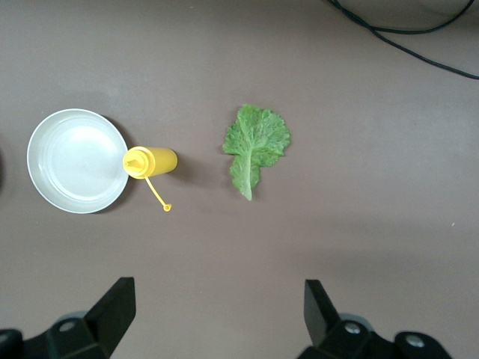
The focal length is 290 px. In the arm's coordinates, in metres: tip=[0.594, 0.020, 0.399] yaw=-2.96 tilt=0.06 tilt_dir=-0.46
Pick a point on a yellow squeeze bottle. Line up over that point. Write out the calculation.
Yellow squeeze bottle: at (144, 162)
Where the gripper would land: (243, 196)
Gap right in the image ~ -0.137 m
Gap up in the image ~ 0.067 m
Image right, in the arm's axes = (cos(yaw), sin(yaw)) = (cos(-2.96), sin(-2.96)) = (-0.984, -0.181)
Image up, in the arm's axes = (-sin(yaw), cos(yaw)) = (0.181, -0.984)
Move = gap right * image right + gap up * image up = -0.137 * (-0.984, -0.181) + 0.067 * (0.181, -0.984) = (0.147, -0.041) m
Goal = tip + move = (0.594, 0.020) + (0.147, -0.041) = (0.741, -0.021) m
Distance to move = sqrt(0.147**2 + (-0.041)**2) = 0.153 m
Lined up before moving (within 0.02 m)? 0.153 >= 0.02, so no
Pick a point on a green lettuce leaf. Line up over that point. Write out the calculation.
Green lettuce leaf: at (258, 137)
Where the gripper would land: (243, 196)
Gap right in the image ~ 0.030 m
Gap up in the image ~ 0.107 m
Image right, in the arm's axes = (cos(yaw), sin(yaw)) = (cos(-2.96), sin(-2.96)) = (-0.984, -0.181)
Image up, in the arm's axes = (-sin(yaw), cos(yaw)) = (0.181, -0.984)
Move = gap right * image right + gap up * image up = 0.030 * (-0.984, -0.181) + 0.107 * (0.181, -0.984) = (-0.010, -0.111) m
Goal = tip + move = (0.594, 0.020) + (-0.010, -0.111) = (0.584, -0.091) m
Distance to move = sqrt((-0.010)**2 + (-0.111)**2) = 0.111 m
Lined up before moving (within 0.02 m)? 0.111 >= 0.02, so no
